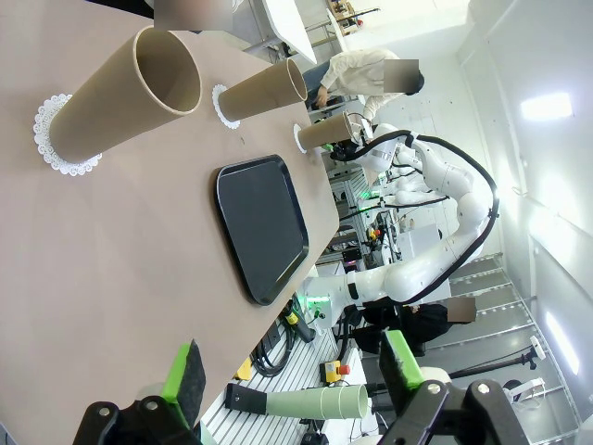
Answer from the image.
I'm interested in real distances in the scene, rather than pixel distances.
distance from pixel (274, 306) to pixel (411, 18) is roughly 4244 mm
Measured from the camera, pixel (274, 306) is 682 mm away.
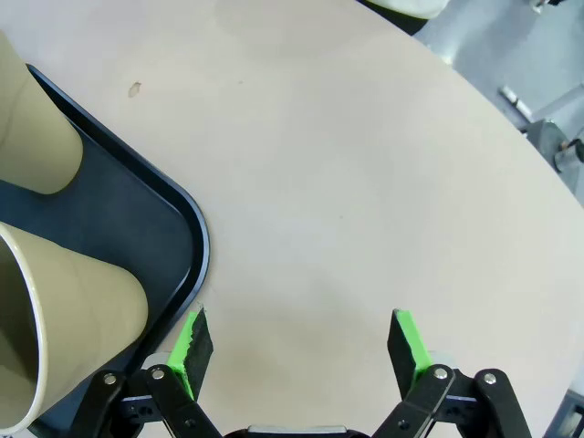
distance from pixel (259, 423) to pixel (528, 222) is roughly 325 mm
Measured from the camera, pixel (323, 148) is 270 mm away.
